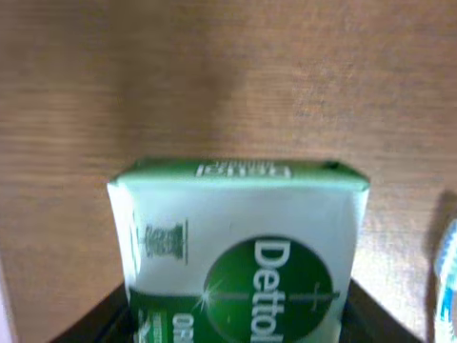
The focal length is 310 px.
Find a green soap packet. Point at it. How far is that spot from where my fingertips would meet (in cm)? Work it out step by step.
Where the fingertips would meet: at (227, 283), depth: about 9.5 cm
Green soap packet: at (238, 228), depth: about 6.4 cm
Ahead = object depth - fingertip depth = 6.4 - 9.5 = -3.1 cm
Right of the fingertips: about 0.2 cm
Down from the fingertips: about -2.3 cm
Distance = sqrt(ahead^2 + right^2 + down^2) = sqrt((-3.1)^2 + 0.2^2 + (-2.3)^2) = 3.9 cm
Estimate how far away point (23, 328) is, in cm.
19.9
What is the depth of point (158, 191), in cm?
6.3
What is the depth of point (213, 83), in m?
0.155
